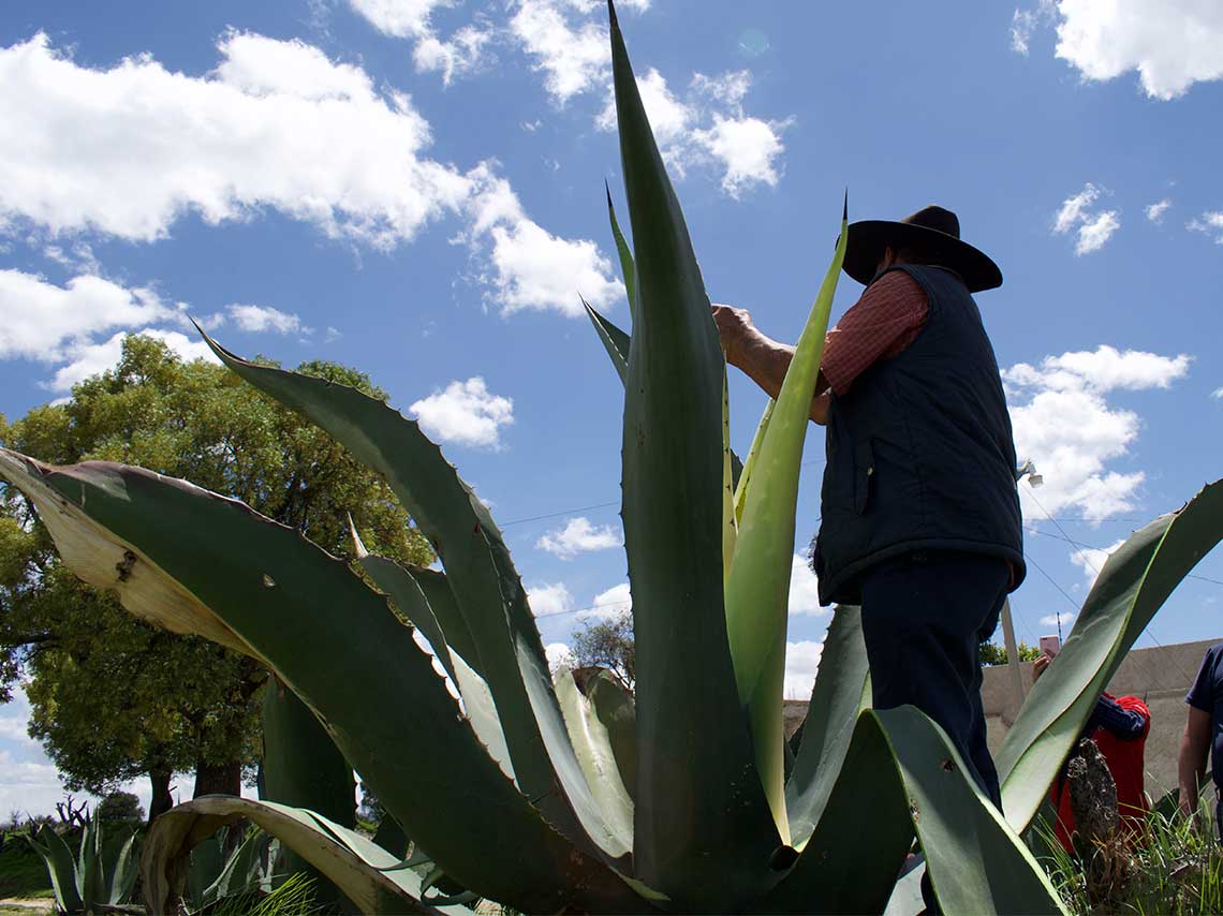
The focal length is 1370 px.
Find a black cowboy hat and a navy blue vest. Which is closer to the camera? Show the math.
Black cowboy hat: pixel (925, 242), depth ≈ 348.9 cm
Navy blue vest: pixel (919, 451), depth ≈ 294.8 cm
Depths: 294.8 < 348.9
Answer: navy blue vest
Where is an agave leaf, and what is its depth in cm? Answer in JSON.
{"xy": [776, 550], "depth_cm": 263.7}
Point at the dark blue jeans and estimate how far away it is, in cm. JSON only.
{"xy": [936, 641], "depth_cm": 276.6}
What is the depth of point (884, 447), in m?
3.002
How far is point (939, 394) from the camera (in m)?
3.023
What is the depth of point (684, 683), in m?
2.454
